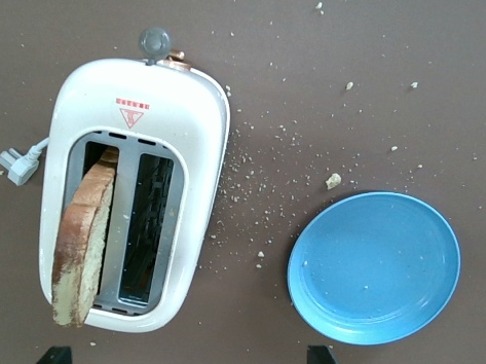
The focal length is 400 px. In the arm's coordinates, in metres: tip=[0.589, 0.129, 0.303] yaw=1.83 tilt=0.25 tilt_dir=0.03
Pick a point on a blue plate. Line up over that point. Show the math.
Blue plate: pixel (375, 266)
Where the gripper would land: (221, 170)
Gap right in the image ≈ 0.182 m
Gap up in the image ≈ -0.120 m
Image right, in the arm's axes = (cos(yaw), sin(yaw)) = (cos(1.83), sin(1.83)) = (-0.256, 0.967)
Image up, in the arm's axes = (-sin(yaw), cos(yaw)) = (-0.967, -0.256)
Move = gap right · image right + gap up · image up = 0.182 · (-0.256, 0.967) + (-0.120) · (-0.967, -0.256) = (0.069, 0.207) m
Target = tip + move = (0.589, 0.129) + (0.069, 0.207) = (0.658, 0.336) m
Length of the move = √(0.069² + 0.207²) = 0.218 m
Lined up already (within 0.02 m)? 0.218 ≥ 0.02, so no
